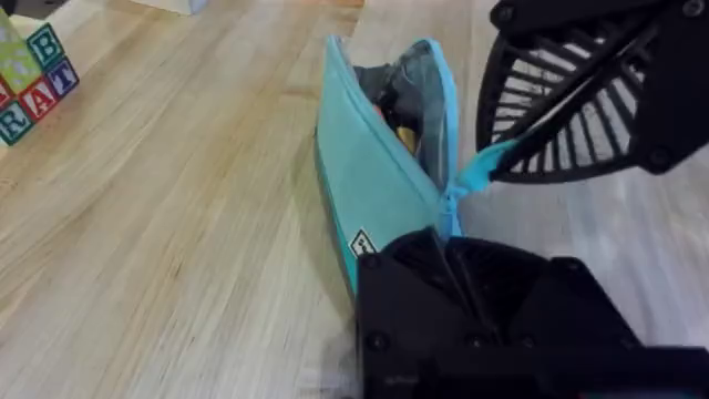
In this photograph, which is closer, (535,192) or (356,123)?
(356,123)

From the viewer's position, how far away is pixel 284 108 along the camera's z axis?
383 mm

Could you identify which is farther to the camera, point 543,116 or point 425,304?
point 543,116

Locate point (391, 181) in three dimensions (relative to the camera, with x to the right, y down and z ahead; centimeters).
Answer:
(2.1, -1.1, 20.5)

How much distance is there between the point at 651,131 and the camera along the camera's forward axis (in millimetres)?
136

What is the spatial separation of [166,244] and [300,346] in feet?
0.40

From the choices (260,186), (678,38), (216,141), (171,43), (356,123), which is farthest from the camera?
(171,43)

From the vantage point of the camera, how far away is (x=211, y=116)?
0.37m

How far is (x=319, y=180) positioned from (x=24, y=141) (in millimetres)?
243

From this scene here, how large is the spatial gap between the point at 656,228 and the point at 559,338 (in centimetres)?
28.7

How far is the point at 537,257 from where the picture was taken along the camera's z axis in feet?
0.54

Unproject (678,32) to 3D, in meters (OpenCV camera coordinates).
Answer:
(0.105, -0.055, 0.130)

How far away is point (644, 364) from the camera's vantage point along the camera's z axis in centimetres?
10.3

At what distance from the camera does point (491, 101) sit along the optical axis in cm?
17.5

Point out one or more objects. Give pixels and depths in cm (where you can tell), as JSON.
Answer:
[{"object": "orange pen", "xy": [407, 139]}, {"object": "bag", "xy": [377, 190], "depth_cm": 21.1}]

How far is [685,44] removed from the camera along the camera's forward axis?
0.13 m

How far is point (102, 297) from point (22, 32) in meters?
0.23

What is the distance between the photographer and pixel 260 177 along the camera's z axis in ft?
1.09
